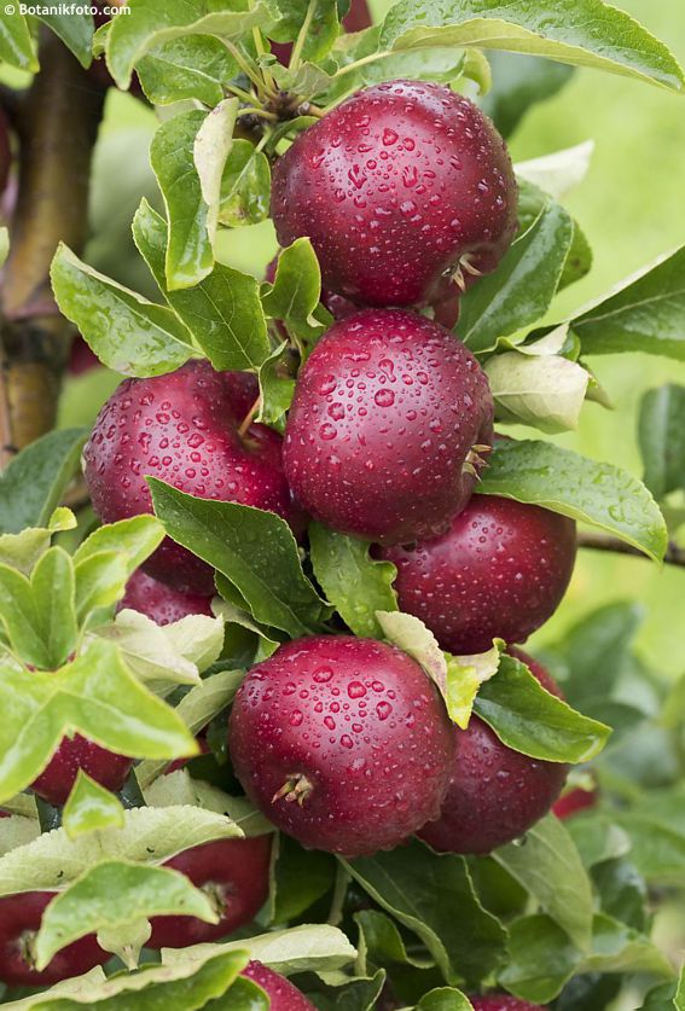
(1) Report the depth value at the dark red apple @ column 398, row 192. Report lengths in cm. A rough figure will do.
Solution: approx. 61 cm
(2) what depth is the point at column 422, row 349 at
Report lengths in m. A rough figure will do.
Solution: approx. 0.62 m
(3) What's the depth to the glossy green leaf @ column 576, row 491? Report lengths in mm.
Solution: approx. 646 mm
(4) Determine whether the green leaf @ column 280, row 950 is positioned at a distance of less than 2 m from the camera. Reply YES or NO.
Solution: YES
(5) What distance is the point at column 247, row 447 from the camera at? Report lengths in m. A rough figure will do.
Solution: approx. 0.64 m
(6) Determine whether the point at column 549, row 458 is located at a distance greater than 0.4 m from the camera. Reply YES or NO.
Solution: YES
